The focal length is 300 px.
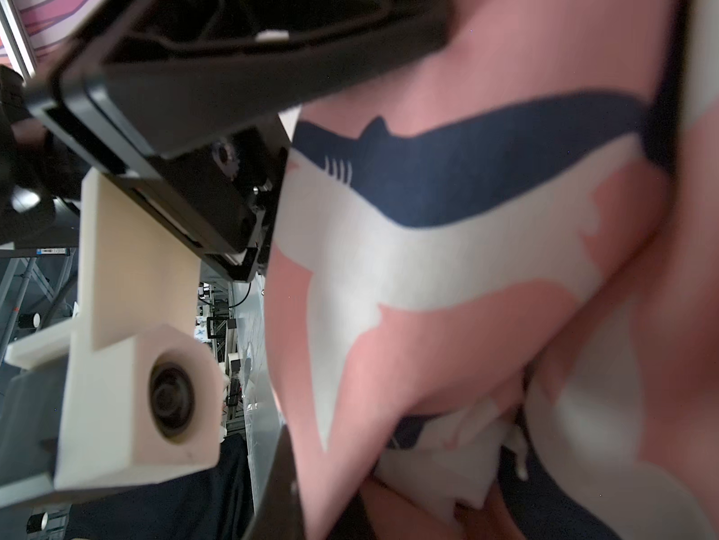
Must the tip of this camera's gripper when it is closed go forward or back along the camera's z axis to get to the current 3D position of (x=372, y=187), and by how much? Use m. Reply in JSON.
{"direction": "back", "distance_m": 0.036}

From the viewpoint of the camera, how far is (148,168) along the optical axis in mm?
67

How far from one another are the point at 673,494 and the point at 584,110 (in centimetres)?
7.4

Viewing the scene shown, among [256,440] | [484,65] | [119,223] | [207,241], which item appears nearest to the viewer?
[484,65]

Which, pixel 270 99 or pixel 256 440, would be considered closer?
pixel 270 99

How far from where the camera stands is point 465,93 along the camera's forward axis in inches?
2.05

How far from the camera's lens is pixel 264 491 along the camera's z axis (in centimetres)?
6.6

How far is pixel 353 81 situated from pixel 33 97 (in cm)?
6.5

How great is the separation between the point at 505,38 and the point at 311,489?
0.084m

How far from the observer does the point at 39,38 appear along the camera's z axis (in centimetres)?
43.2

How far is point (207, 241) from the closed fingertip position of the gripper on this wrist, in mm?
72

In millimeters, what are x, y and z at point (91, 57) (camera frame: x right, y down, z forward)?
(-53, -39, 53)

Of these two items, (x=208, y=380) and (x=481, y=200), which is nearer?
(x=481, y=200)

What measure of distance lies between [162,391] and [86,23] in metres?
0.083

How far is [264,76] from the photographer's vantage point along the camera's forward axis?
0.178 ft

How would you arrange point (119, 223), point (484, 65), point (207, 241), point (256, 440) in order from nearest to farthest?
point (484, 65), point (119, 223), point (207, 241), point (256, 440)

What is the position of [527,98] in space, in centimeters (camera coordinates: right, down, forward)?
(2.6, -2.5, 5.2)

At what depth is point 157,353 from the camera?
0.230 feet

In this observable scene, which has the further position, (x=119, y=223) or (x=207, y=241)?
(x=207, y=241)

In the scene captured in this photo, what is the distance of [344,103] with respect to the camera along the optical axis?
6.3cm

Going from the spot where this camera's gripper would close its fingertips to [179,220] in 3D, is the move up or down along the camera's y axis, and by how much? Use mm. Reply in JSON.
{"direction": "up", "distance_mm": 65}

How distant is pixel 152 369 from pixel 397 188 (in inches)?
2.82

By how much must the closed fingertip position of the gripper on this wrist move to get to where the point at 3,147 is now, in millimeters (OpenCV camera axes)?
(-133, -97, 10)

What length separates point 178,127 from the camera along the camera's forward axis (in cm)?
5.8

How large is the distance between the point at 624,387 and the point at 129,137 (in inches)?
4.52

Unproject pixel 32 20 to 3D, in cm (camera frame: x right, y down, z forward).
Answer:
(-52.0, -37.2, 41.2)

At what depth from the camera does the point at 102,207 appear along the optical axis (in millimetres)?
70
